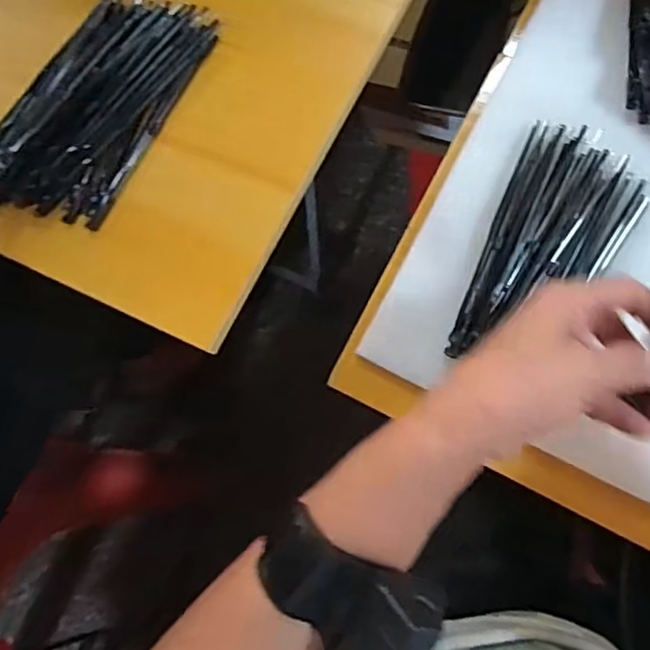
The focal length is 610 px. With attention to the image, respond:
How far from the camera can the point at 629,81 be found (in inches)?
17.25

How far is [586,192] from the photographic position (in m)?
0.44

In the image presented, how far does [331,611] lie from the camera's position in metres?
0.33

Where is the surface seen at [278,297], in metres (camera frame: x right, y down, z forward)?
(-0.074, -0.065, 1.203)

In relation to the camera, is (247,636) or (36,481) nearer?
(247,636)

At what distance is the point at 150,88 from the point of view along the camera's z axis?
53.9 centimetres

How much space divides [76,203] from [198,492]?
792 mm

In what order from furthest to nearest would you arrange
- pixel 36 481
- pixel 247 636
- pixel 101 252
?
pixel 36 481 → pixel 101 252 → pixel 247 636

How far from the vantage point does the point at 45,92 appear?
564 millimetres

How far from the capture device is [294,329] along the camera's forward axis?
4.051ft

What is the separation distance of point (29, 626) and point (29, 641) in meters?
0.02

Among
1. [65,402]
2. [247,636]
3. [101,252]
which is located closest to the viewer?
[247,636]

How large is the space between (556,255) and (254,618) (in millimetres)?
289

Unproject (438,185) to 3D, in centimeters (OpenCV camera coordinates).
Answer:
(9.6, -11.7, 48.5)

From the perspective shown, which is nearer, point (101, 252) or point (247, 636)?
point (247, 636)

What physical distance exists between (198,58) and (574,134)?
0.33m

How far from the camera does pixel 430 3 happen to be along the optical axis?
0.64m

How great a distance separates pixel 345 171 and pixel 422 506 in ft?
3.03

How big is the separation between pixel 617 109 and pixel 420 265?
209mm

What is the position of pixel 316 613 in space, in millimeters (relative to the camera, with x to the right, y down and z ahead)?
(2, 131, 330)

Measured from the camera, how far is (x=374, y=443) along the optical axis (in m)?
0.33

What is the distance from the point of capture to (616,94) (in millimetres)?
445
